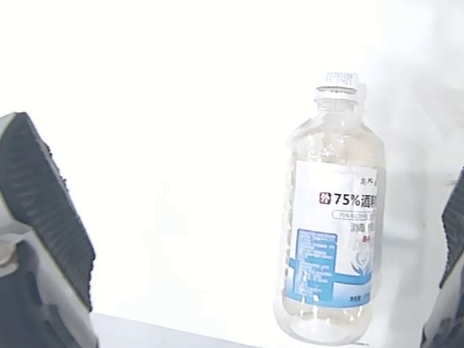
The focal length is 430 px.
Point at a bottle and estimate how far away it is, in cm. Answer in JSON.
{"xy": [334, 180], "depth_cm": 27.1}
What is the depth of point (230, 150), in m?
0.352
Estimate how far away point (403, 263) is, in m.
0.318
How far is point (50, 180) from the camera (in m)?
0.106
